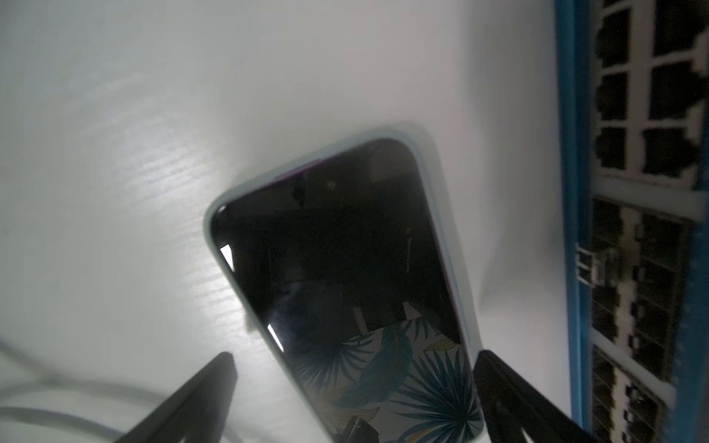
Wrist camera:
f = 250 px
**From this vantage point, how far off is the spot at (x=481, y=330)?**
11.5 centimetres.

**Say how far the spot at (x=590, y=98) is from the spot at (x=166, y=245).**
About 15.0 centimetres.

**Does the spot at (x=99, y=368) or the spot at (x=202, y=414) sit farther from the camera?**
The spot at (x=99, y=368) is more distant.

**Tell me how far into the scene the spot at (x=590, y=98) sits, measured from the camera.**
It's about 7.8 centimetres away.

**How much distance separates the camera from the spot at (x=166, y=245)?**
Maybe 9.1 centimetres.

